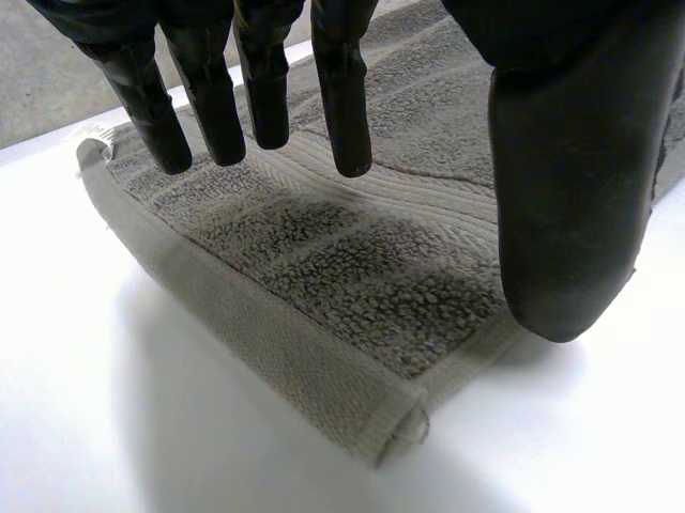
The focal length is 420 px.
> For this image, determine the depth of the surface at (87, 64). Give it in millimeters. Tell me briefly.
The surface at (87, 64) sits about 556 millimeters away.
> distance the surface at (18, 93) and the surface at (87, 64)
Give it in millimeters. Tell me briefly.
I'd say 90 millimeters.
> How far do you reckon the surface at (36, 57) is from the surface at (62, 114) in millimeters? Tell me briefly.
approx 70 millimeters
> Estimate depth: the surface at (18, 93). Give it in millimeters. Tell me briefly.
I'd estimate 525 millimeters.
